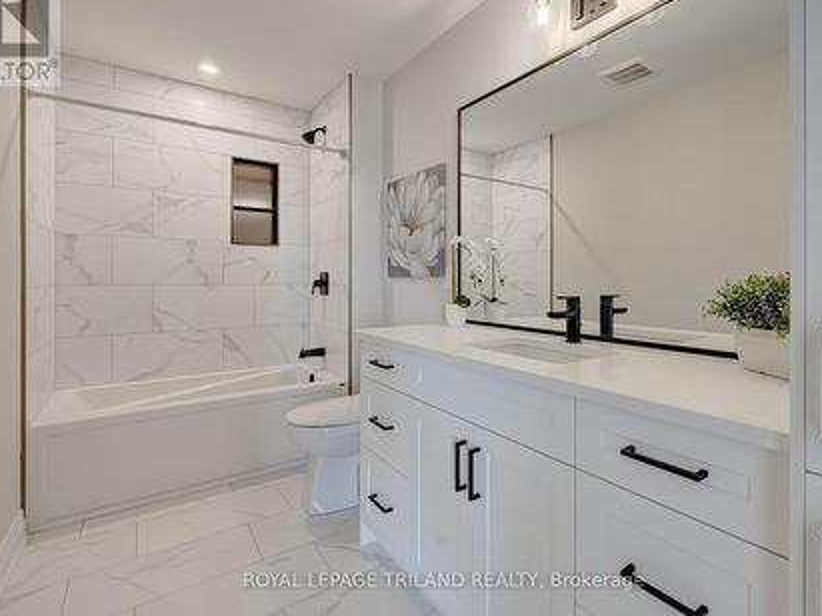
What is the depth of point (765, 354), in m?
1.038
